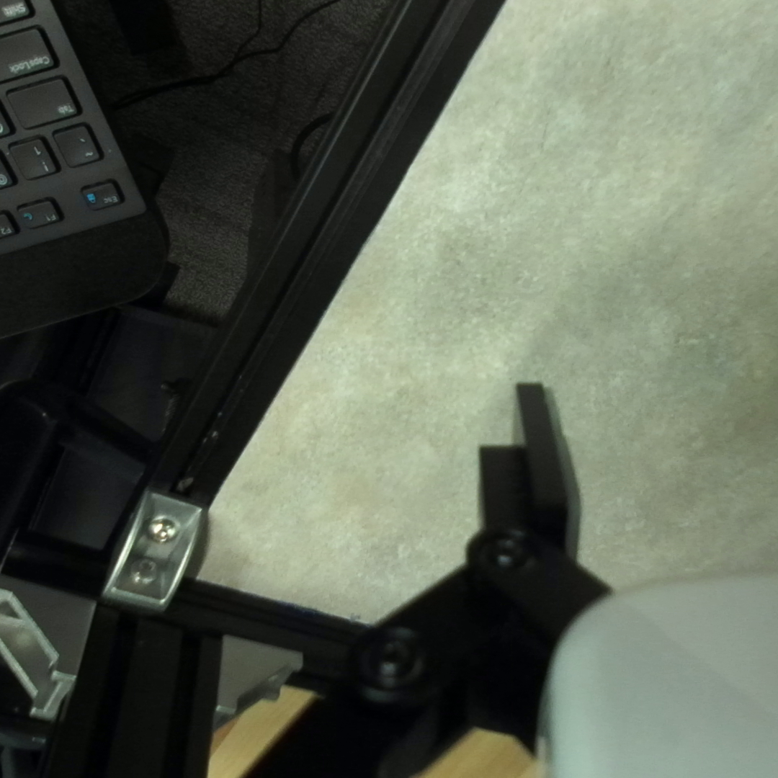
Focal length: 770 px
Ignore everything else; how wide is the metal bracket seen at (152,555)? approx. 2.0 centimetres
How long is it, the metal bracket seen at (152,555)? approx. 3.5 centimetres
